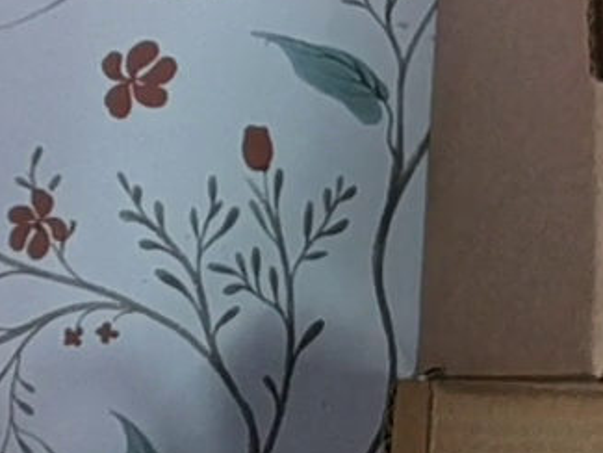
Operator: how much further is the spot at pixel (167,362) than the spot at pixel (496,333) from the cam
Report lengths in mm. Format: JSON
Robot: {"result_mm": 28}
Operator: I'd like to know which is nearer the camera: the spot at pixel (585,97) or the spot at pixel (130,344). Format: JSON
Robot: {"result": "spot at pixel (585,97)"}
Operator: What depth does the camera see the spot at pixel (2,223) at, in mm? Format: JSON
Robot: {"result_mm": 116}
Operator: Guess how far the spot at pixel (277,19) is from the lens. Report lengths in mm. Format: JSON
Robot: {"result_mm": 132}
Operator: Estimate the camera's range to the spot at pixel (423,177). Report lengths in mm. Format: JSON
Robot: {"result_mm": 129}
